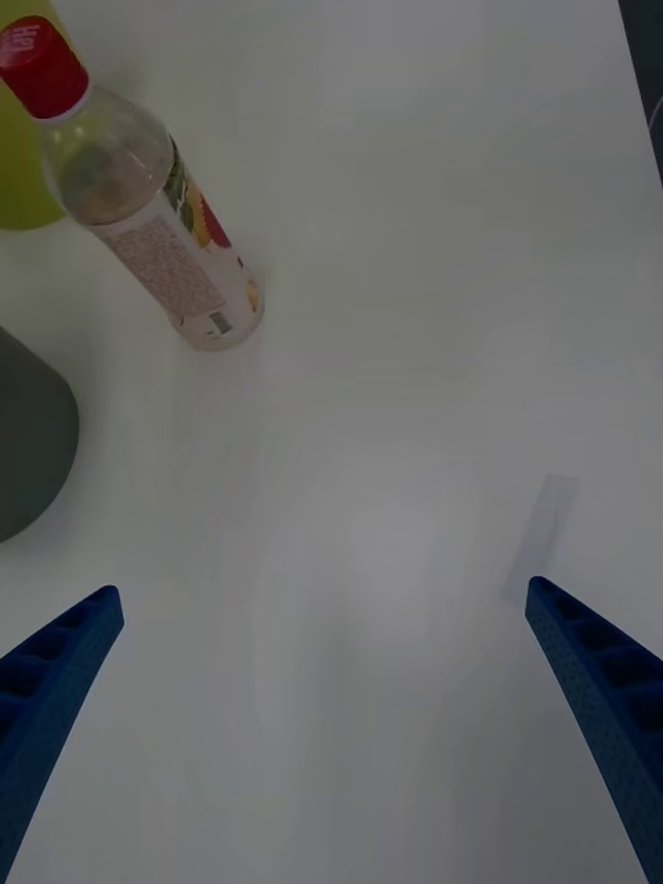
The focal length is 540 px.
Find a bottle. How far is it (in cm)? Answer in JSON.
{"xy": [151, 223], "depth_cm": 27.9}
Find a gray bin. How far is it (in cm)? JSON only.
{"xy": [28, 444], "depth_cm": 35.4}
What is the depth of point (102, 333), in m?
0.429
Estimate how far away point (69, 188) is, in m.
0.257
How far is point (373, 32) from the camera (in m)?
0.456
